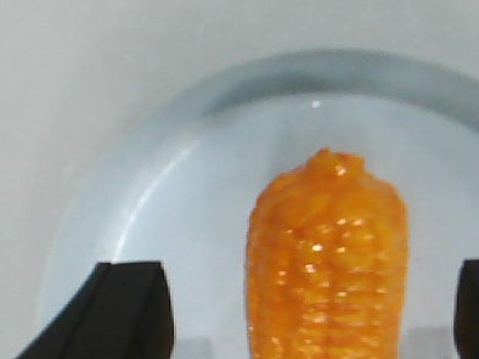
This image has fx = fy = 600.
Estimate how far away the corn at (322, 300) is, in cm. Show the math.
Real span ≈ 4.0 cm
Endpoints: (247, 300), (403, 300)
Span in pixels = 403 - 247 = 156 px
Distance = focal length · real span / span in pixels = 600 · 4.0 / 156 = 15.4 cm
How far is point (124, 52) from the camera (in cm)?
19.3
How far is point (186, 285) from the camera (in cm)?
19.6
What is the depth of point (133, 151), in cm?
19.3
